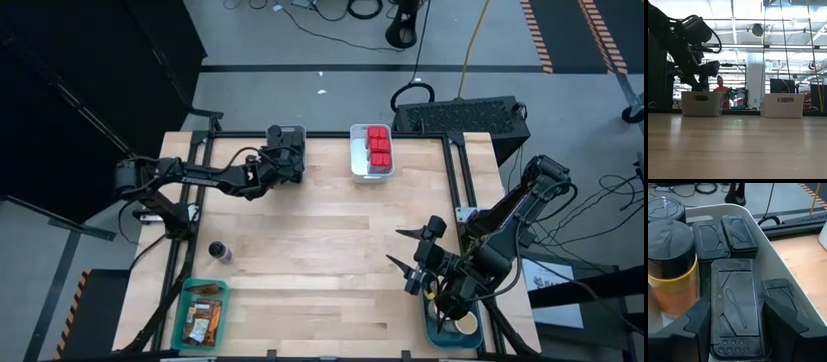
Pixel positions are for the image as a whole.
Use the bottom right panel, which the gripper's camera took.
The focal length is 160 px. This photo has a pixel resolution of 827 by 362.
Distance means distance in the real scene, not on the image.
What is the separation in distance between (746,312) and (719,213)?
160mm

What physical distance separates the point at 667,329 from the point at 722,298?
0.04m

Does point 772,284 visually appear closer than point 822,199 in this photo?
Yes

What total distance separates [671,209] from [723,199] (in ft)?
6.41

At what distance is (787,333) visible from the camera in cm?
6.6

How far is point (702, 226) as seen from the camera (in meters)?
0.17

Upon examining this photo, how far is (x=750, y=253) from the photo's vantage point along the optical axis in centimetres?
16.5

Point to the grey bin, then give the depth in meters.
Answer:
[792,290], 0.137 meters

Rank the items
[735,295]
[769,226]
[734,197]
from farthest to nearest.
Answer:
[734,197]
[769,226]
[735,295]

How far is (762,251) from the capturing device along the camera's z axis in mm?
187

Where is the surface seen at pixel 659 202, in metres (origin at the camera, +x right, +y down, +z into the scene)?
(-0.074, -0.066, 0.145)

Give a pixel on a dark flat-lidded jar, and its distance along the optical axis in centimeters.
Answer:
(735, 306), 8.7 centimeters

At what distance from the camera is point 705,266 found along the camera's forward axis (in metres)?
0.15

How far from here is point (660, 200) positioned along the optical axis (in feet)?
0.48

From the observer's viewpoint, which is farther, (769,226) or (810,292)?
(769,226)

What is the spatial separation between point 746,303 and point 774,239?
238 millimetres

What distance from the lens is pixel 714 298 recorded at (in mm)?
88

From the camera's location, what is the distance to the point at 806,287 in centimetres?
25.4

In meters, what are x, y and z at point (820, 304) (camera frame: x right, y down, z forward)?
(0.116, 0.045, 0.240)
